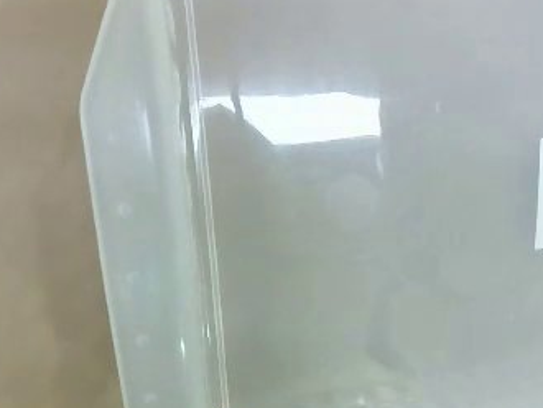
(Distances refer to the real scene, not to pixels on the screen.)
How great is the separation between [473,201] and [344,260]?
48 mm

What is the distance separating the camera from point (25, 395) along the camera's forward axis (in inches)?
6.47

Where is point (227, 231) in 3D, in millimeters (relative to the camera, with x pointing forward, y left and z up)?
(172, 12, -8)

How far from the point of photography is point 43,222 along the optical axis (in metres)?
0.156

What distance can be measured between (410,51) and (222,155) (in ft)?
0.212

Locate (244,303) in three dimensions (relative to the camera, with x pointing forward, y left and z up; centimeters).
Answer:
(17.7, 0.8, -3.0)

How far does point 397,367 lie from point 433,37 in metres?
0.107

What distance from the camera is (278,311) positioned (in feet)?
0.590

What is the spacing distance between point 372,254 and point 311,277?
0.020 metres

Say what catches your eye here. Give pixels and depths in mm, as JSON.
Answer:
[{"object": "thin wall", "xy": [155, 288], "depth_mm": 85}]

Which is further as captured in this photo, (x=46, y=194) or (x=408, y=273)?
(x=408, y=273)

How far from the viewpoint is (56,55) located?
149 mm

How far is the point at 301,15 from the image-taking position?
6.46 inches

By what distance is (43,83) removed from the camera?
0.489ft

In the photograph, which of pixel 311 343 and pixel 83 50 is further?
pixel 311 343

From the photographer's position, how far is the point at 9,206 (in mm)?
153

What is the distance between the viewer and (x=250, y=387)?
0.605 feet
